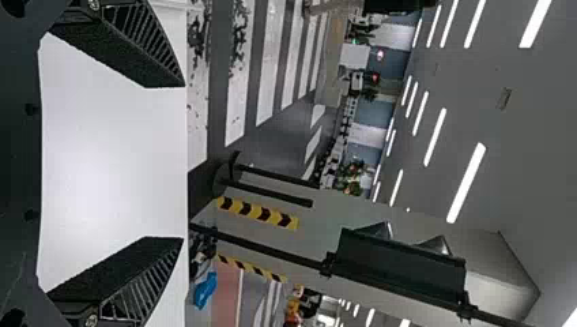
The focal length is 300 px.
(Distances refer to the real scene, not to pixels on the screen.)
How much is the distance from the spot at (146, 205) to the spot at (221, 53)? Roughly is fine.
I get 1.9 meters.
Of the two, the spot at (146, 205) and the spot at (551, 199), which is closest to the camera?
That would be the spot at (146, 205).
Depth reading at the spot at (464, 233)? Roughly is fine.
That's 2.8 meters.
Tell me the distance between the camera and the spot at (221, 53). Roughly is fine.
Maybe 2.2 meters.
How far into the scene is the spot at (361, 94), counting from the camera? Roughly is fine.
Depth: 14.0 meters.
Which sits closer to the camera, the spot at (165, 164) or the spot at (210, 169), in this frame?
The closer one is the spot at (165, 164).
